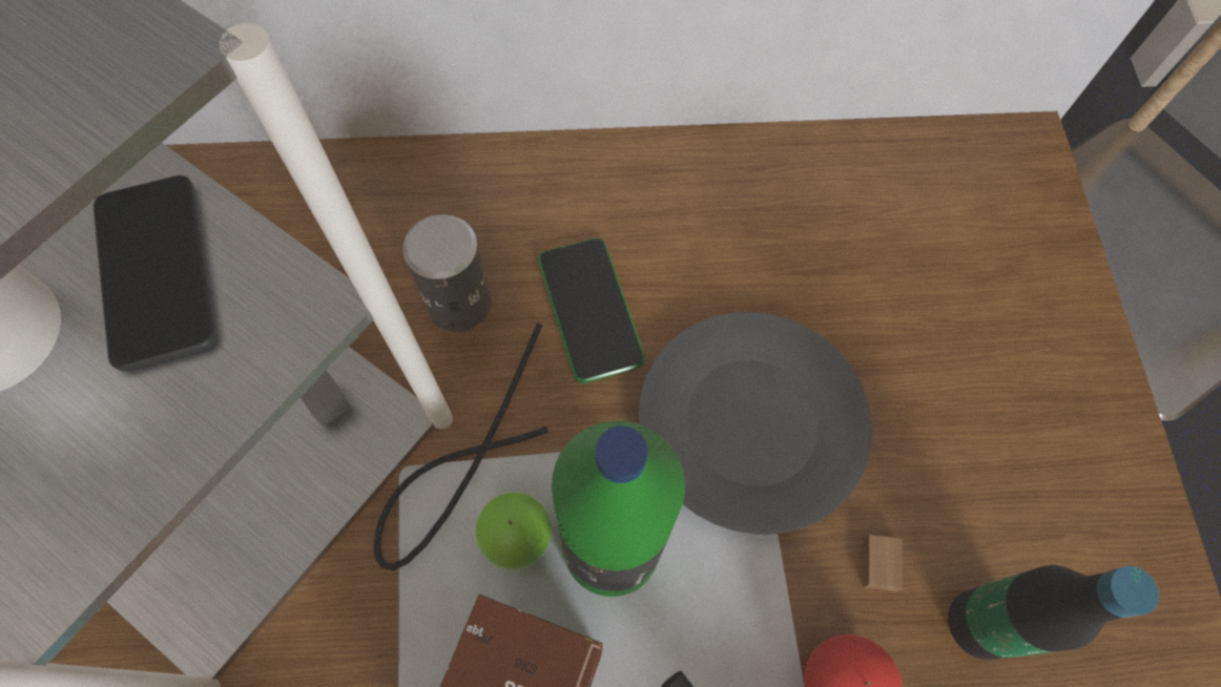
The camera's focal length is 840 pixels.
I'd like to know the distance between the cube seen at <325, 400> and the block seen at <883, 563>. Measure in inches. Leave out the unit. 20.7
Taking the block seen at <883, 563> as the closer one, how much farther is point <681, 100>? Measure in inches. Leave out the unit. 6.7
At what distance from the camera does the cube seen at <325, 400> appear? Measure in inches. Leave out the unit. 30.4
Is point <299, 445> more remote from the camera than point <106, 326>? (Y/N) Y
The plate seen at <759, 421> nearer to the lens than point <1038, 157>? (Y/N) Y
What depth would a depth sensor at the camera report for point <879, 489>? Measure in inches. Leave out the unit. 31.2
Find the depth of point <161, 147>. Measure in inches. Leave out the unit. 24.6
